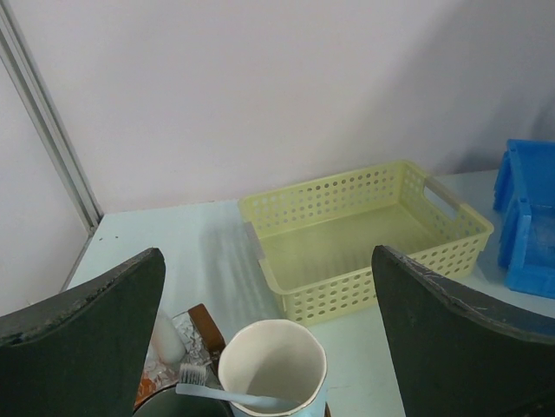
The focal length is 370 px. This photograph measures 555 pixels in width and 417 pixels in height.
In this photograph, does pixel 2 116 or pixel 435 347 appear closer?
pixel 435 347

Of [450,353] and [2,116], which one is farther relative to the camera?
[2,116]

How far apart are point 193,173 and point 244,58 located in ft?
0.76

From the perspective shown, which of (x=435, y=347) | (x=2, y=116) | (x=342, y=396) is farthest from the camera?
(x=2, y=116)

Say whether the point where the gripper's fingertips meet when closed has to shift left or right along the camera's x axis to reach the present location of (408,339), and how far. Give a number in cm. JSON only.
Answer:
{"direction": "right", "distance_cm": 4.3}

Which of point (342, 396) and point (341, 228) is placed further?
point (341, 228)

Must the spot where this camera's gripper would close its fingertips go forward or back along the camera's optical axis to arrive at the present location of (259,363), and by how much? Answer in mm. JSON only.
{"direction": "forward", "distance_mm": 173}

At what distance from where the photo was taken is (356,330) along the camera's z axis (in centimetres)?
46.4

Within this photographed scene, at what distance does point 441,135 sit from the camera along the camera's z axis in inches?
27.56

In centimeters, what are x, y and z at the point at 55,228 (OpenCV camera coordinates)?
(-38.7, 3.5, 63.7)

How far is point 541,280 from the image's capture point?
45.2 cm

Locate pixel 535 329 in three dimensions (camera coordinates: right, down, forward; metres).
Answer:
(0.046, 0.021, 0.066)

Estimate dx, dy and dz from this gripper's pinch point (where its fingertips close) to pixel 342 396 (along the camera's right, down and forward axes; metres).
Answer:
(0.073, 0.182, 0.250)

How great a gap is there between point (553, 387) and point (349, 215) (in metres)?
0.60

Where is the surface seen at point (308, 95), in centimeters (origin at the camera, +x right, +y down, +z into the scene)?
(5.2, -19.4, 64.0)

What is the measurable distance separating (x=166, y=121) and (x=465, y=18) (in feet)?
1.69

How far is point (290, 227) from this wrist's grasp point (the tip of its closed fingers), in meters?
0.48

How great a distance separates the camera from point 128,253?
62.2cm

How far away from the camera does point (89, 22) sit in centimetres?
55.7

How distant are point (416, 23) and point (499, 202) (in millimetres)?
316

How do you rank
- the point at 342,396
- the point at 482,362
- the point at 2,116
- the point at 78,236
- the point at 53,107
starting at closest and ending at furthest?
1. the point at 482,362
2. the point at 342,396
3. the point at 2,116
4. the point at 53,107
5. the point at 78,236

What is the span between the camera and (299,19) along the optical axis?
0.57m

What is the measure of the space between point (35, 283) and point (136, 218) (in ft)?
0.65

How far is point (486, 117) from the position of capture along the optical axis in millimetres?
686

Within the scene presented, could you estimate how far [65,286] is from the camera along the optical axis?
636 millimetres

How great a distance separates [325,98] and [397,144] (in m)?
0.17

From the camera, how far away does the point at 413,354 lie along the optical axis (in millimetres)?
107
